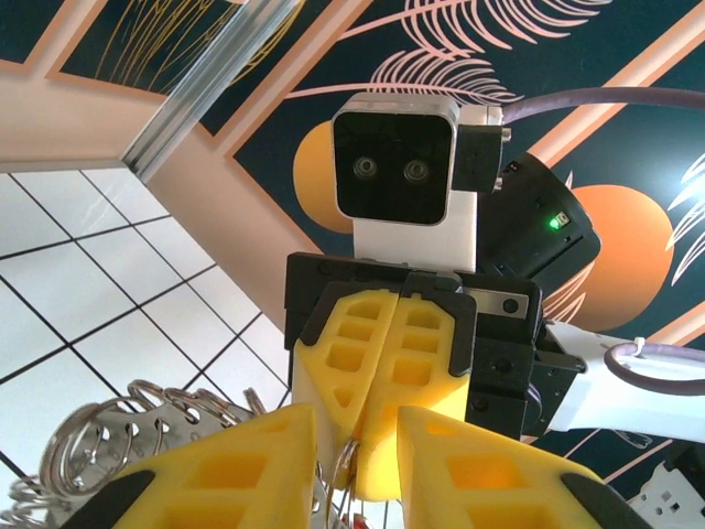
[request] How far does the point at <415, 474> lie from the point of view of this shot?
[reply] 6.9 cm.
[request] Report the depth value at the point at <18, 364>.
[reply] 33.9 cm.
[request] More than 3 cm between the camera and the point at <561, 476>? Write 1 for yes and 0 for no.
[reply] 1
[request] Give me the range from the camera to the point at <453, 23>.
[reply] 60.8 cm.
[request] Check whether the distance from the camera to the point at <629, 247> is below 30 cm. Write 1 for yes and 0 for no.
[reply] 0
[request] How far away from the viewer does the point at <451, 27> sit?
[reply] 60.9 cm.
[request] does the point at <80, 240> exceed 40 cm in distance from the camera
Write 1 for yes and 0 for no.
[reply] 1
